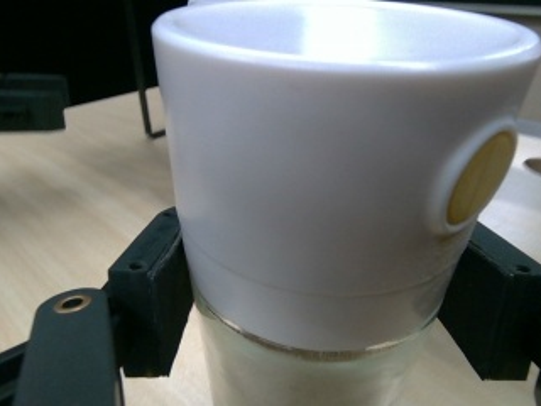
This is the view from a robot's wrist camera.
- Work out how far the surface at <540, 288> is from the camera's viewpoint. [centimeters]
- 6.8 centimeters.
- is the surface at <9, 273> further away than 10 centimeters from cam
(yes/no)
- Yes.
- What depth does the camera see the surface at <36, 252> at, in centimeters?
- 30.4 centimeters.
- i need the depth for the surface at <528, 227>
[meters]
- 0.312 meters.
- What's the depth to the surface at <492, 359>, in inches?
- 2.9 inches.
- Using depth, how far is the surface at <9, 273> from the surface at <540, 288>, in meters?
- 0.334 meters.
